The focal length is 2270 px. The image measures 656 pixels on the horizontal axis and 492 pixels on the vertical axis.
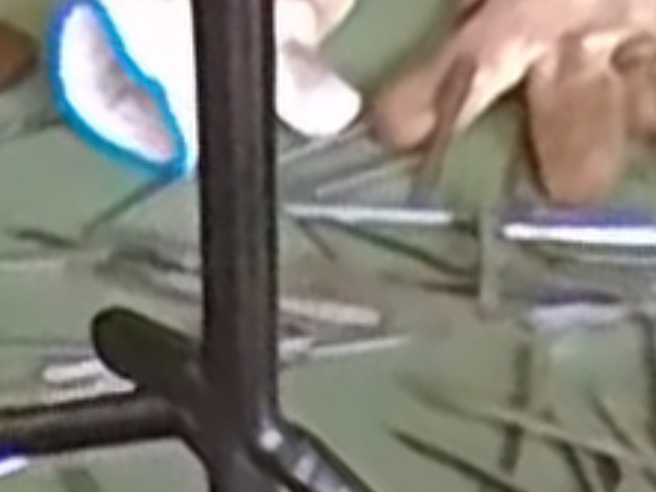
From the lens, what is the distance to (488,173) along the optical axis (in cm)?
73.6

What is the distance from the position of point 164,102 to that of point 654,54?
0.540 feet

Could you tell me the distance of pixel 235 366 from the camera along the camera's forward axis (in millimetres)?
292

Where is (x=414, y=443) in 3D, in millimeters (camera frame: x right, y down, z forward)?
(23, 54, 638)

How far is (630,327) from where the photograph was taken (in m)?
0.671

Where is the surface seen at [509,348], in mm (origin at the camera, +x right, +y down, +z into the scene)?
(52, 29, 665)

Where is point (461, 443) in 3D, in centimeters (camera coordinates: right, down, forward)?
(3.6, 5.4, 63.5)

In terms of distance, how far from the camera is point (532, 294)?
679 mm

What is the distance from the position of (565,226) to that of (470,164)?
4.7 cm

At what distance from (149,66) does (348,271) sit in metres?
0.096

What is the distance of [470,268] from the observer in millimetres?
691

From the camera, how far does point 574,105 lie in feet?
2.450

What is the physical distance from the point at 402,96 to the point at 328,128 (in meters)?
0.028

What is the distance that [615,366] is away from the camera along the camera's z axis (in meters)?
0.658

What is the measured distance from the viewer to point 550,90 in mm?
757

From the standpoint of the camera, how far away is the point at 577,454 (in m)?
0.627
